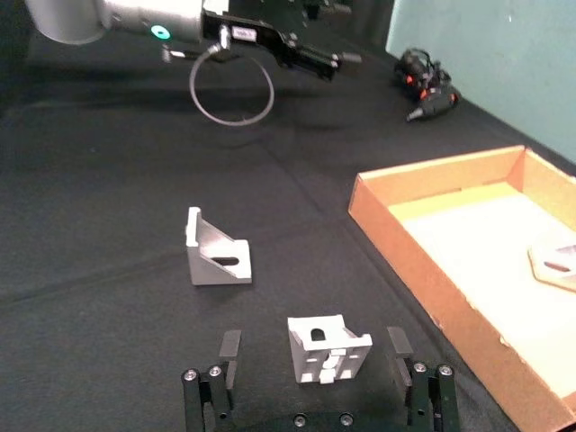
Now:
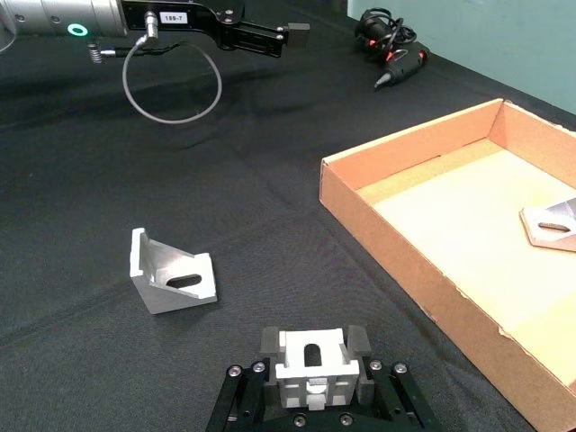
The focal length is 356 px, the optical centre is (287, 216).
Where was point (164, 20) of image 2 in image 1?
[235, 34]
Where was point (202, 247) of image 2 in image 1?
[241, 234]
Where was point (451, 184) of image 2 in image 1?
[468, 215]
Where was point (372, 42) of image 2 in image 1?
[409, 80]
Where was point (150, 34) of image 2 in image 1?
[224, 45]
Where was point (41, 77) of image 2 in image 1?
[106, 66]
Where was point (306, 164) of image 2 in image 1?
[338, 178]
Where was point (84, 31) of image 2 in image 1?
[166, 35]
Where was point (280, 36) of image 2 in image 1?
[334, 64]
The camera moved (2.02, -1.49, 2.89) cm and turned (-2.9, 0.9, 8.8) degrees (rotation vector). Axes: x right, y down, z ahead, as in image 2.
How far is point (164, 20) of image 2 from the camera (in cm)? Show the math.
In image 1: (235, 34)
Lens distortion: small
Corrected for the turn = (235, 34) rotated by (2.9, -0.9, -8.8) degrees = (198, 21)
Shift in x = 198 - 164 = 34 px
Pixels from centre = 198 - 287 = -89 px
Depth = (focal length * move right - pixels from centre * move ahead) / shift = (356 * 2.02 - (-89) * 2.89) / 34 = (719.12 - (-257.21)) / 34 = 976.33 / 34 = 28.7 cm
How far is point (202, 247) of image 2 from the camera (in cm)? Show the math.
In image 1: (241, 234)
Lens distortion: small
Corrected for the turn = (241, 234) rotated by (2.9, -0.9, -8.8) degrees = (237, 223)
Shift in x = 237 - 202 = 35 px
Pixels from centre = 237 - 287 = -50 px
Depth = (focal length * move right - pixels from centre * move ahead) / shift = (356 * 2.02 - (-50) * 2.89) / 35 = (719.12 - (-144.5)) / 35 = 863.62 / 35 = 24.7 cm
